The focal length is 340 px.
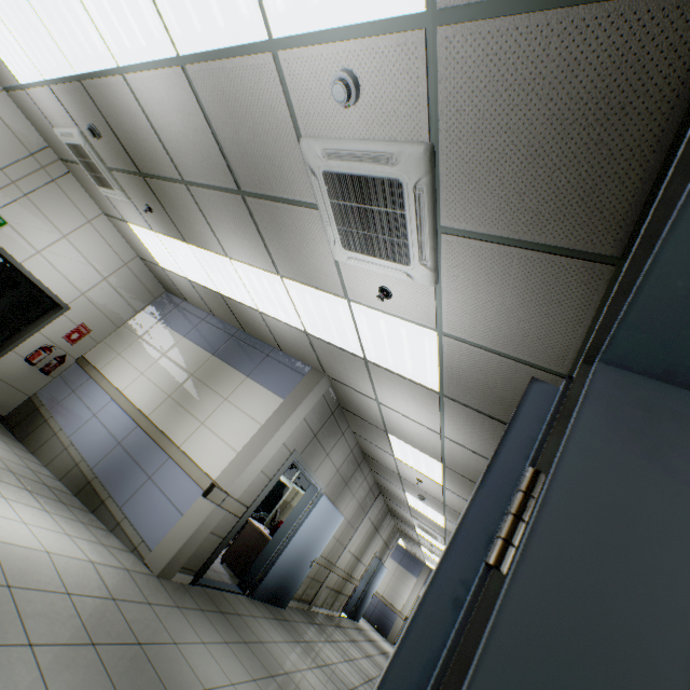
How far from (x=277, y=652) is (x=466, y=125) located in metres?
6.35

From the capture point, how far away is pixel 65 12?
2.92 meters

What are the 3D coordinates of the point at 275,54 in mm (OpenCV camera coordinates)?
(-409, -1707, 2027)

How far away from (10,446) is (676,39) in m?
7.95

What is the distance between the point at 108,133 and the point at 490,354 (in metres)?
4.87

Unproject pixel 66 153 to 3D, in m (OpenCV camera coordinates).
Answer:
(-4.41, -3.02, 5.45)

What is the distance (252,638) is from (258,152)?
5749mm

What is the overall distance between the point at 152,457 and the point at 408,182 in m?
5.28

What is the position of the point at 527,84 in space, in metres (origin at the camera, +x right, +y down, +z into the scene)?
(0.75, -1.07, 1.42)

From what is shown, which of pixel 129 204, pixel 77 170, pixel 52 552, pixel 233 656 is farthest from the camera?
pixel 77 170

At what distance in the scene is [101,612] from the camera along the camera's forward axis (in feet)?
9.27

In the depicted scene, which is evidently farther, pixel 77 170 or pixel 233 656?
pixel 77 170

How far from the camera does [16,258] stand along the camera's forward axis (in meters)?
5.89

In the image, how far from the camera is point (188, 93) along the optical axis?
2.71 meters

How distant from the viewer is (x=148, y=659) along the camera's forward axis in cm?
275

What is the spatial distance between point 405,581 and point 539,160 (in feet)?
59.7

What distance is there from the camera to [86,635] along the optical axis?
2.49m

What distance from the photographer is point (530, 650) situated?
441 mm

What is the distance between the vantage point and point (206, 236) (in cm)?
446

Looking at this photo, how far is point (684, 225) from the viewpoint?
1.45ft

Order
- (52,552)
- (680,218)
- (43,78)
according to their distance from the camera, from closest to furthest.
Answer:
(680,218)
(52,552)
(43,78)

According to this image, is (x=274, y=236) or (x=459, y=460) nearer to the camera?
(x=274, y=236)

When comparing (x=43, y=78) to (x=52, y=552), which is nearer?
(x=52, y=552)
